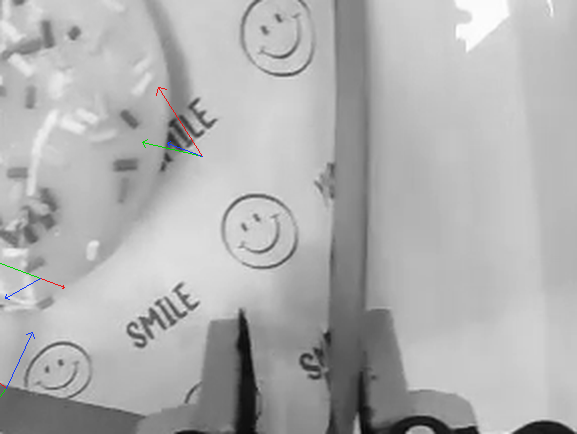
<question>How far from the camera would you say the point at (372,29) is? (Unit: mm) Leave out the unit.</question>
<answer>145</answer>
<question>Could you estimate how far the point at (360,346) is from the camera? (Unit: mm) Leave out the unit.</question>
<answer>136</answer>
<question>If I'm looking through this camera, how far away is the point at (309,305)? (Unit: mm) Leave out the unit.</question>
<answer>167</answer>
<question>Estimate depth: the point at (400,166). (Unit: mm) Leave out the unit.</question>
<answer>154</answer>
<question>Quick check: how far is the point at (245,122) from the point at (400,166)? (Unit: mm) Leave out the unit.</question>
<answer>35</answer>
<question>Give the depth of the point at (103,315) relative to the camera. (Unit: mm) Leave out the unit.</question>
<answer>176</answer>
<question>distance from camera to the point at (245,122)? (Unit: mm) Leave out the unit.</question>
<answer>156</answer>
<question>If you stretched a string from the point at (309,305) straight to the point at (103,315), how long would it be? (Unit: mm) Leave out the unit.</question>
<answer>51</answer>
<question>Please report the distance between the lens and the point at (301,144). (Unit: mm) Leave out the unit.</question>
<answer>155</answer>
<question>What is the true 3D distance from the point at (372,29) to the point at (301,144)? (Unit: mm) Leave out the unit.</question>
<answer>29</answer>
